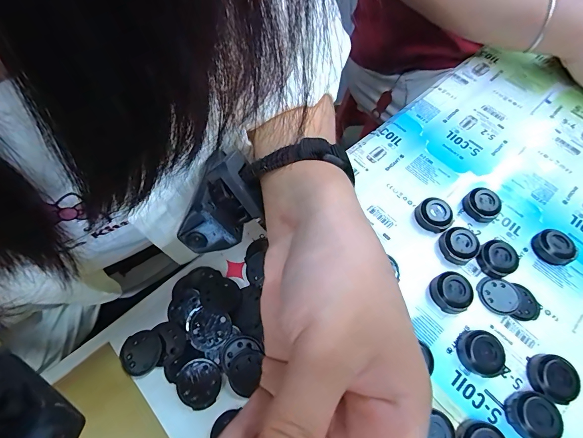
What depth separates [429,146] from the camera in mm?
331

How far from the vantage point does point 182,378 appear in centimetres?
22.2

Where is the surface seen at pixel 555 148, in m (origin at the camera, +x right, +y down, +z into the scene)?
(0.278, -0.075, 0.338)

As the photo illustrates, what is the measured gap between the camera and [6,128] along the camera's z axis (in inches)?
5.01

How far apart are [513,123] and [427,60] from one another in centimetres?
31.2

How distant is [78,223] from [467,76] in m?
0.427

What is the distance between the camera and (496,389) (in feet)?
0.751

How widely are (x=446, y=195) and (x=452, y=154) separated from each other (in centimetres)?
5.4

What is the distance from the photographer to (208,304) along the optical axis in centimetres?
23.9

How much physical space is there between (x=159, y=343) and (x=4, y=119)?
0.548ft

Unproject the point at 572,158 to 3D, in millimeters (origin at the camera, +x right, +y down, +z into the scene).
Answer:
(289, -63, 330)

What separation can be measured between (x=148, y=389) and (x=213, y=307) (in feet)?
0.224

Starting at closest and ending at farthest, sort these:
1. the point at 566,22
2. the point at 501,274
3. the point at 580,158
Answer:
the point at 501,274
the point at 580,158
the point at 566,22

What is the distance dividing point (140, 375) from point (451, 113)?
384mm

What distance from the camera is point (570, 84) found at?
0.383 metres

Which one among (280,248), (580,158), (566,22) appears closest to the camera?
(280,248)

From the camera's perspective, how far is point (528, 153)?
0.332 meters

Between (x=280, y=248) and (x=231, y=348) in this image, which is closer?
(x=280, y=248)

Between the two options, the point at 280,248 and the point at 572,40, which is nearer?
the point at 280,248

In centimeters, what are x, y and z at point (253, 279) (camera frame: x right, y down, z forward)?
(-3.0, 4.9, 25.6)

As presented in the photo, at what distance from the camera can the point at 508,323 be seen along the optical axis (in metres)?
0.249

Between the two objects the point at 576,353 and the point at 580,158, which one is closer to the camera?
the point at 576,353

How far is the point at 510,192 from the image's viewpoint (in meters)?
0.310
